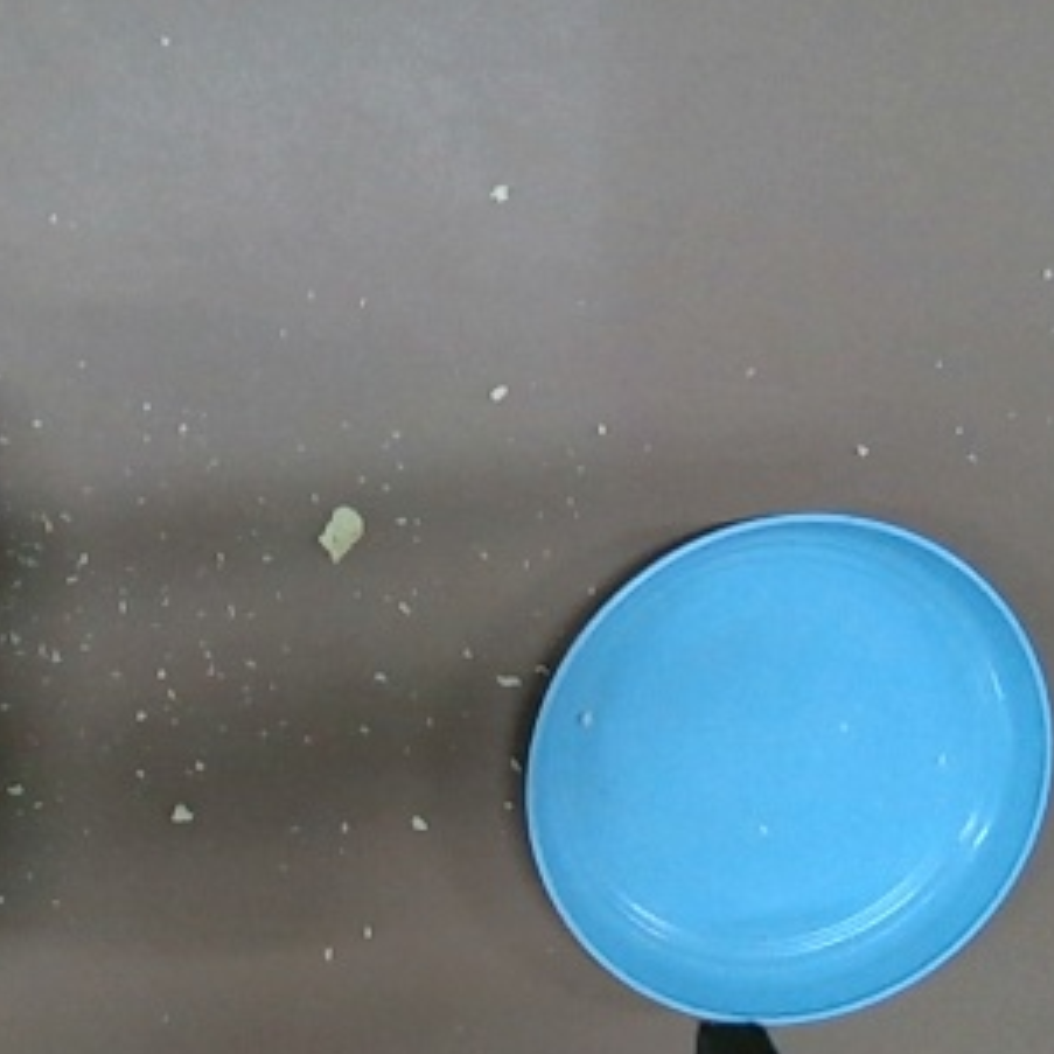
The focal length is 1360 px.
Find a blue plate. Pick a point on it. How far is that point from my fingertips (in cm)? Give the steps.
Where the fingertips would meet: pixel (300, 1051), depth ≈ 16.4 cm
Blue plate: pixel (789, 747), depth ≈ 52.0 cm
Forward = object depth - fingertip depth = 52.0 - 16.4 = 35.6 cm
Right of the fingertips ≈ 16.5 cm
Down from the fingertips ≈ 1.8 cm
Straight-line distance = sqrt(forward^2 + right^2 + down^2) = sqrt(35.6^2 + 16.5^2 + 1.8^2) = 39.3 cm
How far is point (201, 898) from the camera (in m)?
0.520
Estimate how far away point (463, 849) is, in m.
0.524
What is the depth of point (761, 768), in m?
0.521
